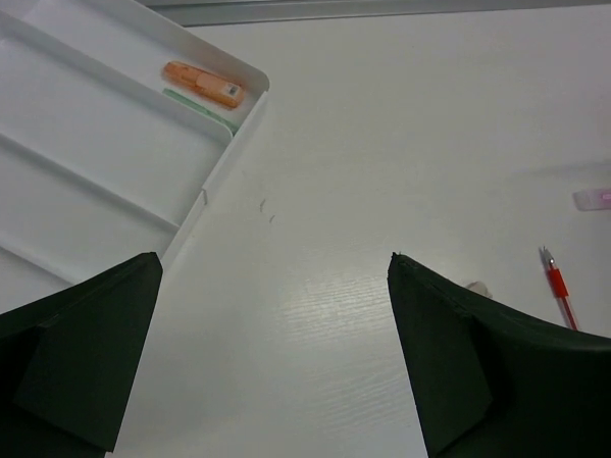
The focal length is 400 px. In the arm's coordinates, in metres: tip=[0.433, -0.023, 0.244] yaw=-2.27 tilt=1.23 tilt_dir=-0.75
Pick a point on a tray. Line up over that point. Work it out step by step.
Tray: pixel (60, 143)
Spot straight below the gripper: (246, 322)
Offset right in the image ~ -0.182 m
Offset up in the image ~ 0.162 m
Image right, in the arm's axes = (cos(yaw), sin(yaw)) = (cos(-2.27), sin(-2.27)) = (-0.644, -0.765)
Image up, in the arm's axes = (-sin(yaw), cos(yaw)) = (0.765, -0.644)
Move = offset right * image right + offset up * image up = -0.182 * (-0.644, -0.765) + 0.162 * (0.765, -0.644) = (0.241, 0.035) m
Target = tip + move = (0.433, -0.023) + (0.241, 0.035) = (0.674, 0.012) m
Length of the move = sqrt(0.241**2 + 0.035**2) = 0.244 m
Lined up already (within 0.02 m)? 0.244 >= 0.02, so no
